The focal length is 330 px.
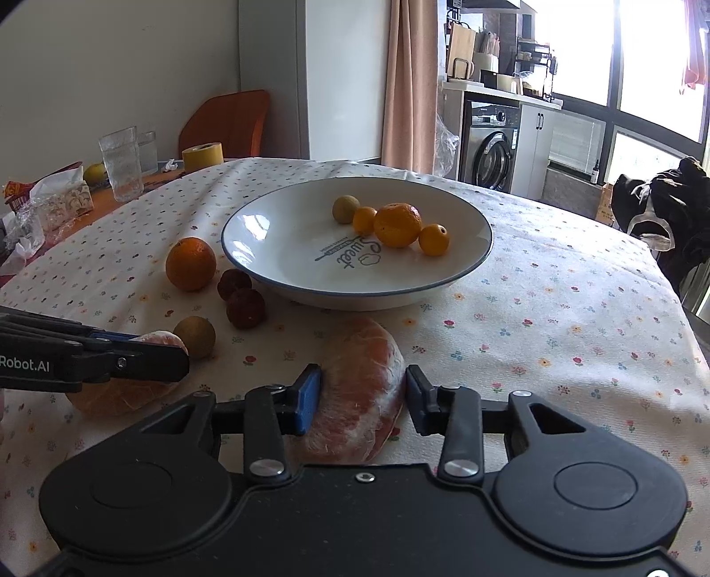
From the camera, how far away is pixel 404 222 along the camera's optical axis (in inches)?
10.12

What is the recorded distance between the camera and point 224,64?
1087 mm

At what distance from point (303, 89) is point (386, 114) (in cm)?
35.7

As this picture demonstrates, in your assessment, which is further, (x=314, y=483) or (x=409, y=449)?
(x=409, y=449)

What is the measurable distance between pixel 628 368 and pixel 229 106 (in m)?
1.407

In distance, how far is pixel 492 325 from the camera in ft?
0.676

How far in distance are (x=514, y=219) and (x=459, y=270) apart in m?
0.197

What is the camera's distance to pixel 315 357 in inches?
7.26

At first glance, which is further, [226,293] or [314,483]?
[226,293]

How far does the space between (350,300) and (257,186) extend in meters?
0.343

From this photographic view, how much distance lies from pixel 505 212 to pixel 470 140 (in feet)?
4.458

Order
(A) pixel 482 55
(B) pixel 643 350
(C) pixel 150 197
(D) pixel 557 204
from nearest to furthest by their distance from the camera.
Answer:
(B) pixel 643 350 < (C) pixel 150 197 < (A) pixel 482 55 < (D) pixel 557 204

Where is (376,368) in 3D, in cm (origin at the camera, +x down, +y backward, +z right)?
(3.0, -13.1, 0.5)

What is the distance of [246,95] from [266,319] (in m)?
1.224

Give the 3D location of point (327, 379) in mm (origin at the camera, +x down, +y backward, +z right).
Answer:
(35, -131, -15)

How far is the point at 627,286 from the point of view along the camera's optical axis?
240mm

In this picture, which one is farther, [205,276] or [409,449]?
[205,276]

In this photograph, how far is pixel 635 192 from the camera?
769mm

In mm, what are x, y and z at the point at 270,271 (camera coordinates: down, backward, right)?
(-16, -239, -70)

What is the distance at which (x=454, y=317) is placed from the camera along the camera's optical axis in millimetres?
214

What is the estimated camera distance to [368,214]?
0.935 feet

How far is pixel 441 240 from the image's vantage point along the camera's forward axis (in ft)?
0.835

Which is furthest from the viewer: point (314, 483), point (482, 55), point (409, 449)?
point (482, 55)
